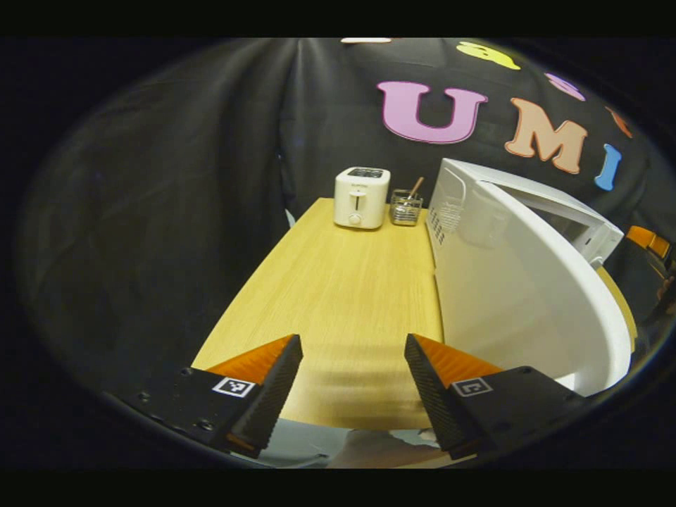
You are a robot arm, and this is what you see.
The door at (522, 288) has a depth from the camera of 13.3 centimeters.
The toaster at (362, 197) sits 48.1 centimeters from the camera.
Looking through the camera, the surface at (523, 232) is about 13.9 centimeters away.
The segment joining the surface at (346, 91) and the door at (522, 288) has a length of 71.6 centimeters.
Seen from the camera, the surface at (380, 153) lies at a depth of 62.1 centimeters.
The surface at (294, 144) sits 62.2 centimeters from the camera.
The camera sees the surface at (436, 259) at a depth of 41.2 centimeters.
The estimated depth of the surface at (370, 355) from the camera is 26.5 centimeters.
